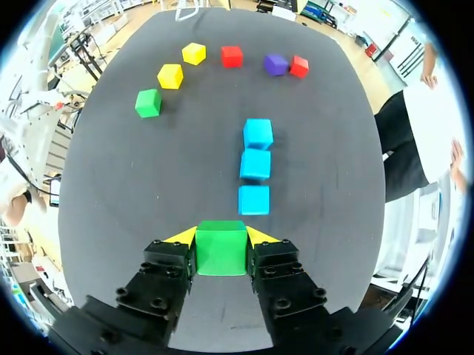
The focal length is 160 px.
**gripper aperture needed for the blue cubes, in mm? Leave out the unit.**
34

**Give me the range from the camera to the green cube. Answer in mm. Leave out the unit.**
77

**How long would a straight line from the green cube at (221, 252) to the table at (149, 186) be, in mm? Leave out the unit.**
150

